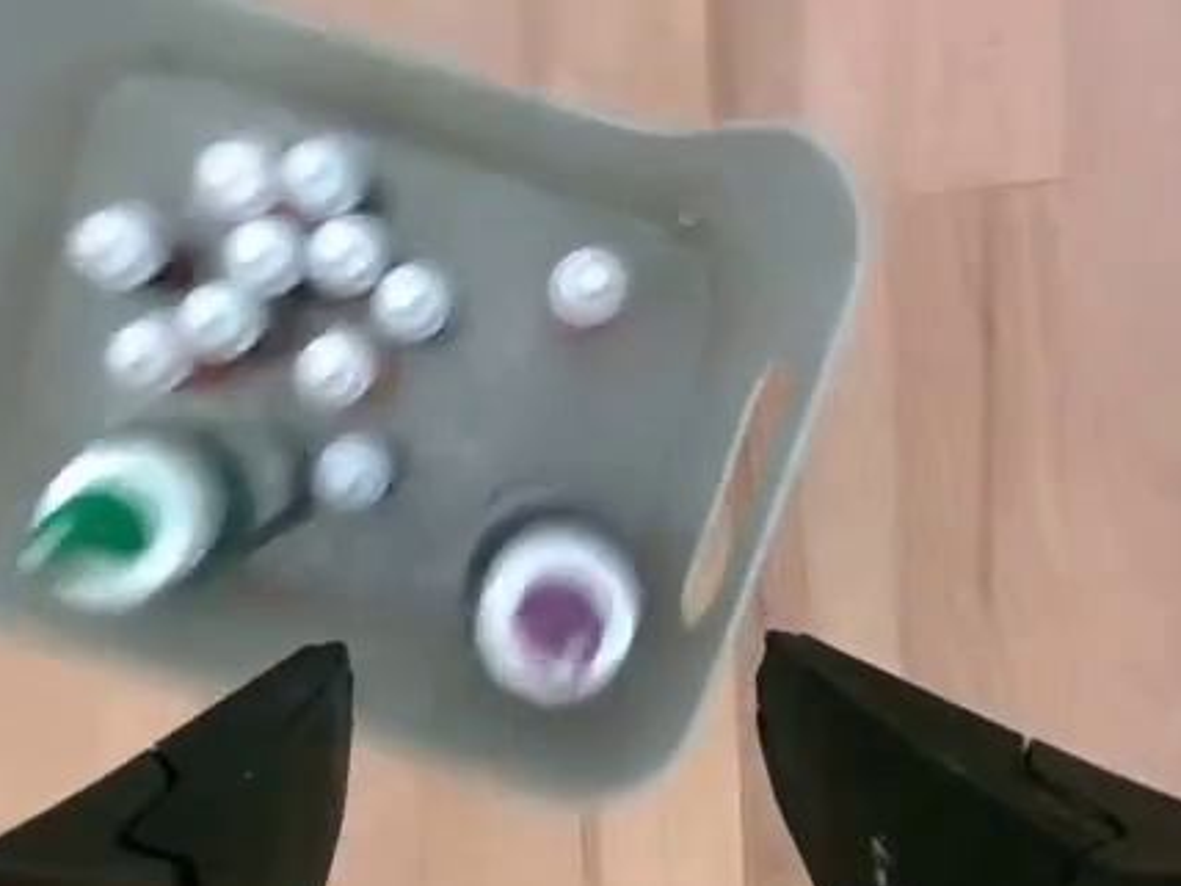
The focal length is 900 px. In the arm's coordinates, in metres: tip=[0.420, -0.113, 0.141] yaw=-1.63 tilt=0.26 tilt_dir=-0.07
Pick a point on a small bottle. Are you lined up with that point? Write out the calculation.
Small bottle: pixel (558, 589)
Going straight down, the gripper lands at: (524, 586)
Gap right in the picture ≈ 0.006 m
Gap up in the picture ≈ -0.001 m
Picture right, in the arm's axes = (cos(yaw), sin(yaw)) = (cos(-1.63), sin(-1.63)) = (-0.059, -0.998)
Picture up, in the arm's axes = (-sin(yaw), cos(yaw)) = (0.998, -0.059)
Move = gap right × picture right + gap up × picture up = 0.006 × (-0.059, -0.998) + (-0.001) × (0.998, -0.059) = (-0.001, -0.006) m
New position = tip + move = (0.420, -0.113) + (-0.001, -0.006) = (0.419, -0.119) m
Distance to move = √((-0.001)² + (-0.006)²) = 0.006 m
Lined up (within 0.02 m)? 0.006 < 0.02, so yes
